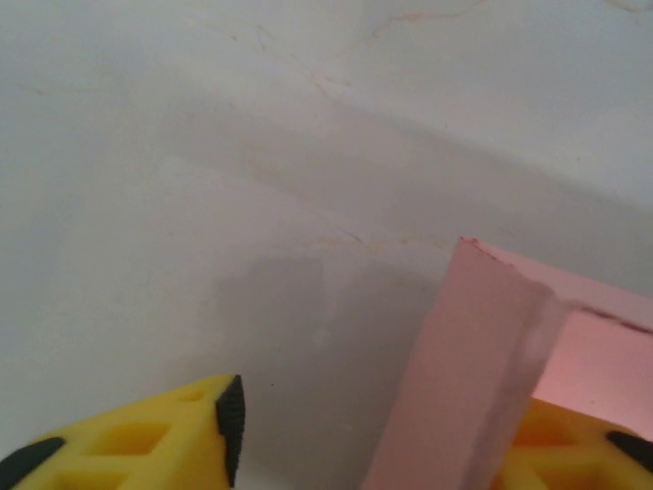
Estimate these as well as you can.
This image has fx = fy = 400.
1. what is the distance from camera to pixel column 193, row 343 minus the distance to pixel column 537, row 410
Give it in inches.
1.4
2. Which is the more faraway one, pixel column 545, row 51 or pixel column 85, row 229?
pixel column 545, row 51
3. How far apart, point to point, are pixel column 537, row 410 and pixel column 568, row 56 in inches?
4.7
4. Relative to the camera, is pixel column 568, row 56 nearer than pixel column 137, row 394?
no
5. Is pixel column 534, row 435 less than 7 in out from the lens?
yes
